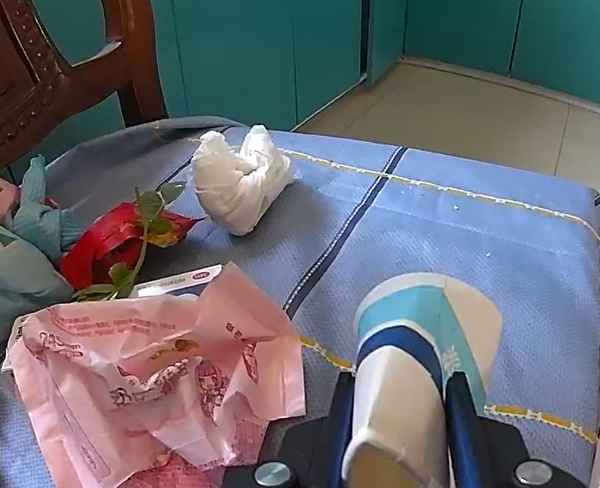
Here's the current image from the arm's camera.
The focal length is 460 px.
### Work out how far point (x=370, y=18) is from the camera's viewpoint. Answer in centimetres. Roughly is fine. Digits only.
132

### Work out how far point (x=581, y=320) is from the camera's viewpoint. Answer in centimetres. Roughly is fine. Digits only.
20

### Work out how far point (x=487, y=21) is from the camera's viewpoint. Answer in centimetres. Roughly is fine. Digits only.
140

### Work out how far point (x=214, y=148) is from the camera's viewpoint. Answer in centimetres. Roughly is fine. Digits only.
27

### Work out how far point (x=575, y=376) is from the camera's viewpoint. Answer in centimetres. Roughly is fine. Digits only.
18

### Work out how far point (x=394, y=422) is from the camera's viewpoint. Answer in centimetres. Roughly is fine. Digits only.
8

